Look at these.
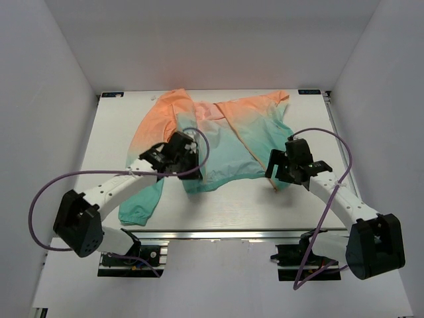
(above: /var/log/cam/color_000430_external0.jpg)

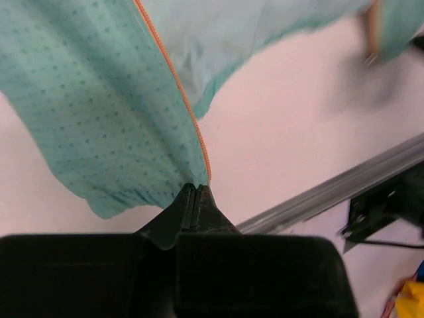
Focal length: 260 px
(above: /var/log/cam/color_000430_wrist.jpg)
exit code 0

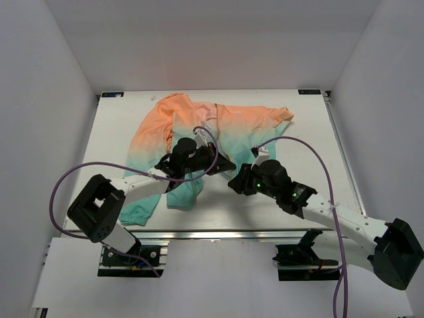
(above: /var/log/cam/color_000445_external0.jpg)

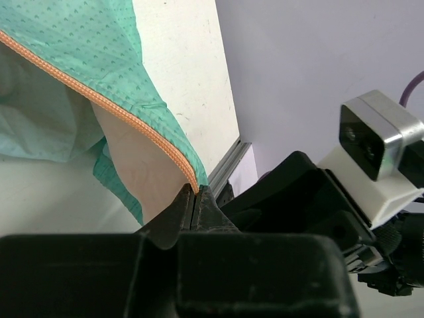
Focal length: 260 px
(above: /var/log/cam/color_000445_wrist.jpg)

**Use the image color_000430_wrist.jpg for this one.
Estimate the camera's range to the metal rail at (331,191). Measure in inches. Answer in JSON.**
{"result_in": 15.0}

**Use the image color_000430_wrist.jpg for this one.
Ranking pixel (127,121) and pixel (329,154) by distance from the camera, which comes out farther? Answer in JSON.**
{"result": "pixel (329,154)"}

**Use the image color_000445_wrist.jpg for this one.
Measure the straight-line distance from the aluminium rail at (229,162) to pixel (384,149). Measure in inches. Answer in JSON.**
{"result_in": 18.5}

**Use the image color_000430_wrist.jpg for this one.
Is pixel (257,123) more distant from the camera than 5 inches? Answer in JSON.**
{"result": true}

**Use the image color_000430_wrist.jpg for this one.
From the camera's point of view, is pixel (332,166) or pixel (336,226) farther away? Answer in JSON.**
{"result": "pixel (336,226)"}

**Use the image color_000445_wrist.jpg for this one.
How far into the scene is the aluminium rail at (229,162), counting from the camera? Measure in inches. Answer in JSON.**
{"result_in": 23.9}

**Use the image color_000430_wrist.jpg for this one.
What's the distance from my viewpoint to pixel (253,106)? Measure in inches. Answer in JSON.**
{"result_in": 10.8}

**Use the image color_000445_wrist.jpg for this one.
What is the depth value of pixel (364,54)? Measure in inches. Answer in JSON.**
{"result_in": 20.6}

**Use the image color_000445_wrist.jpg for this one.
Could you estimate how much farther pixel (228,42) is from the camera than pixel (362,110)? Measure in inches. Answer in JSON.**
{"result_in": 18.1}

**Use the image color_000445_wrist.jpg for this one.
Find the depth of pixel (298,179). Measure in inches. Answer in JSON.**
{"result_in": 7.0}

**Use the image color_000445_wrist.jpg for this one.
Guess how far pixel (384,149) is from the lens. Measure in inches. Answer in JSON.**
{"result_in": 5.5}

